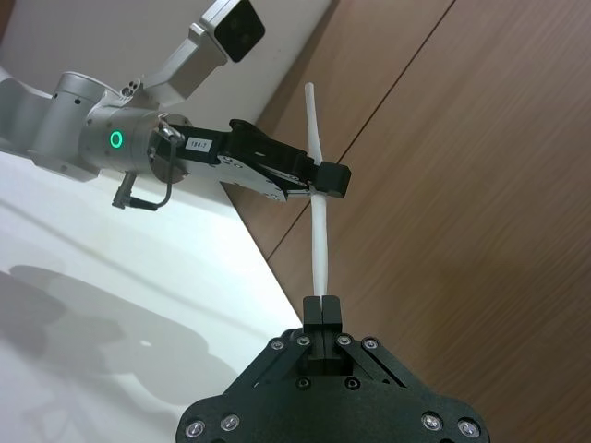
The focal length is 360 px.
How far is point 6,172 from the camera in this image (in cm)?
53.8

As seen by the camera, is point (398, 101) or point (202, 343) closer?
point (202, 343)

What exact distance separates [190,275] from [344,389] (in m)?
0.506

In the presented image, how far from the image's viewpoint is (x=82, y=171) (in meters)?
0.322

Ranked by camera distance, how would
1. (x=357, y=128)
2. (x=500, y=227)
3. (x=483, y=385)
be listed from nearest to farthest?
1. (x=483, y=385)
2. (x=500, y=227)
3. (x=357, y=128)

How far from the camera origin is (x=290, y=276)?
0.737 meters

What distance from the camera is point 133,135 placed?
0.893ft

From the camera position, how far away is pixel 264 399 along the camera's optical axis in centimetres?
10.8

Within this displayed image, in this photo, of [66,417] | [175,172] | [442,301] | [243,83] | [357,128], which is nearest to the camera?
[175,172]

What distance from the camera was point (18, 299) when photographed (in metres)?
0.378

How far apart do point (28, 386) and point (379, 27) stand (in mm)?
770

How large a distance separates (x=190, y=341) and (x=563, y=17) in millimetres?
639

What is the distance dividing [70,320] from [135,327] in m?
0.070

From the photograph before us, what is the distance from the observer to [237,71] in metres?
0.868

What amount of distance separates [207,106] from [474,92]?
610 mm

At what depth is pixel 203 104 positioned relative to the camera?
0.887 metres

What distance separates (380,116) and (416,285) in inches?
12.17

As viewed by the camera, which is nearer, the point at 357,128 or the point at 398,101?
the point at 398,101

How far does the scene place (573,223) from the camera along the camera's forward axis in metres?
0.414

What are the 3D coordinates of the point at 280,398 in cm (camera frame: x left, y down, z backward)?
(0.5, 5.3, -10.8)

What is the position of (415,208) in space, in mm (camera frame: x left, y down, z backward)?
(-185, -21, -570)

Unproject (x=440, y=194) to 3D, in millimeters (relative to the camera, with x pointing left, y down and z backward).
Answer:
(-215, -41, -544)

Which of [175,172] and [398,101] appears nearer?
[175,172]
